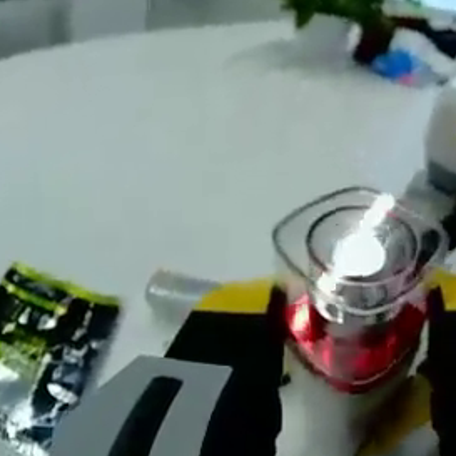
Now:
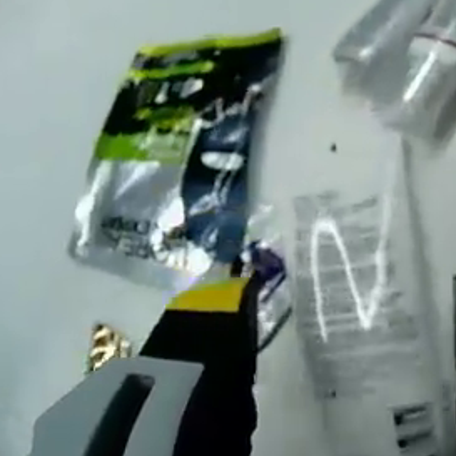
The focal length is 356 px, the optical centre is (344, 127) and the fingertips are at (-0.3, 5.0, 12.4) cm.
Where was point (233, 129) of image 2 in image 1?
[72, 373]
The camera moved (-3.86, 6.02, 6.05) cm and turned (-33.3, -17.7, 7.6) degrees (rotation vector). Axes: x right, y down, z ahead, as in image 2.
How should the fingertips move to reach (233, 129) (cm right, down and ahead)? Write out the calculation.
Same point in image 1: (72, 373)
Lens distortion: too large to triangulate
Estimated depth ≈ 17.9 cm
Right of the camera ≈ -5.8 cm
Down from the camera ≈ 0.1 cm
From the fingertips = (right, down, depth) - fingertips = (-5.8, 0.1, 17.9) - (-0.3, 5.0, 12.4) = (-5.5, -4.9, 5.5) cm
Between the fingers? no
